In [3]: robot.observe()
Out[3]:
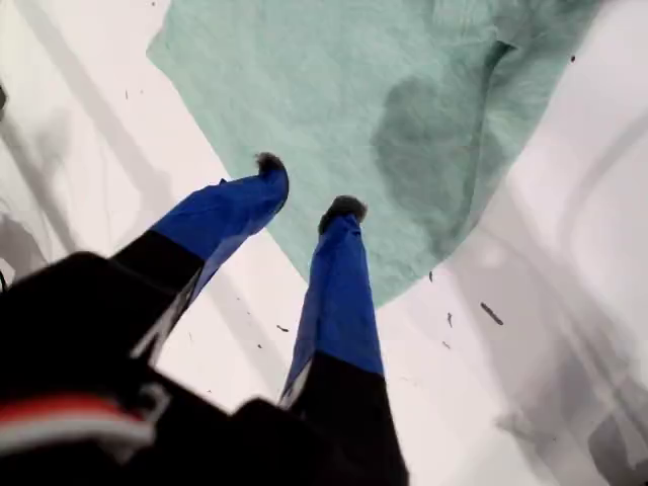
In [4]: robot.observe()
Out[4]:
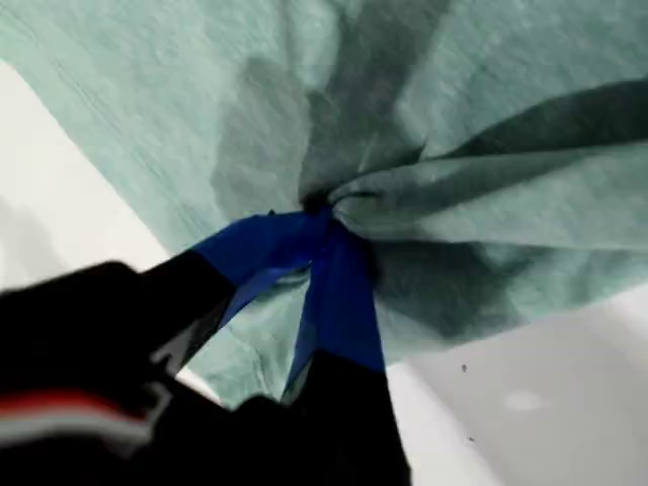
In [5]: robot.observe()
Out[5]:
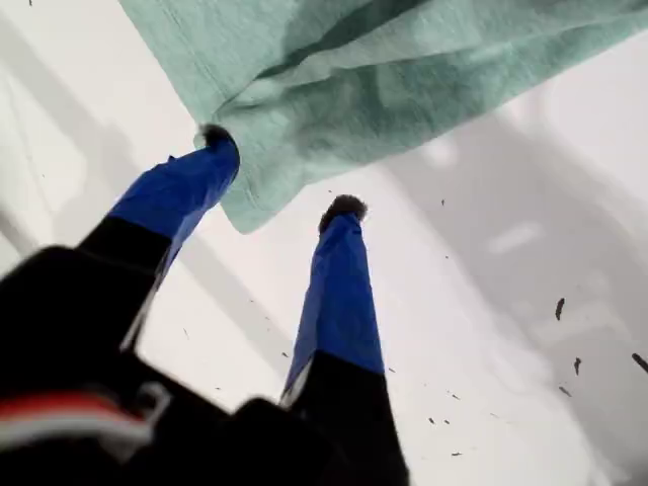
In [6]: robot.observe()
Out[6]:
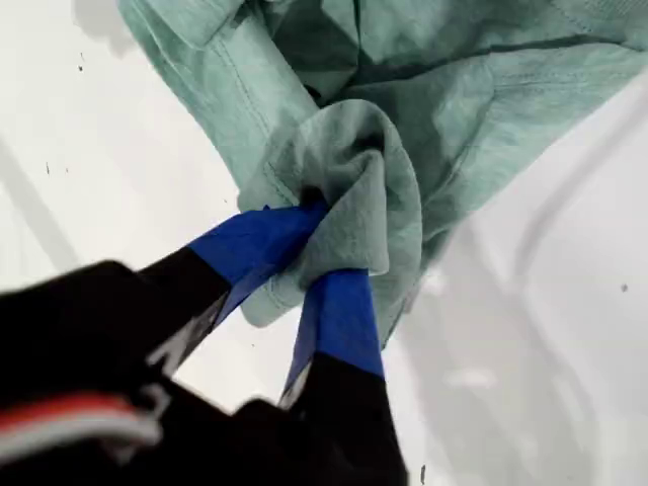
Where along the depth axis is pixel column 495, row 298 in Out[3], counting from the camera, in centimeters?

29.0 centimeters

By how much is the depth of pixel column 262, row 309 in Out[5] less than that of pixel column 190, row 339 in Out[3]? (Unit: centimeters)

14.2 centimeters

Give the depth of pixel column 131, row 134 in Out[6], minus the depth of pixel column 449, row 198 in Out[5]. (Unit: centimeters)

9.5 centimeters

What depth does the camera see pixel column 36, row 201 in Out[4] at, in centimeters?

23.9 centimeters

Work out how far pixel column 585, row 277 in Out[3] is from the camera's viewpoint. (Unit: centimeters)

26.2 centimeters

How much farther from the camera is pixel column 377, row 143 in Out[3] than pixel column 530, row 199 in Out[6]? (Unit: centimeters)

10.2 centimeters

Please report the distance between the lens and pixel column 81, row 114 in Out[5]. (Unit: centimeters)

28.3 centimeters

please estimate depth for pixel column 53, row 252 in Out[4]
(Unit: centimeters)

25.3 centimeters

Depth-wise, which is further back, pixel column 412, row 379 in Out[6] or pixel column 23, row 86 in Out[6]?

pixel column 23, row 86 in Out[6]

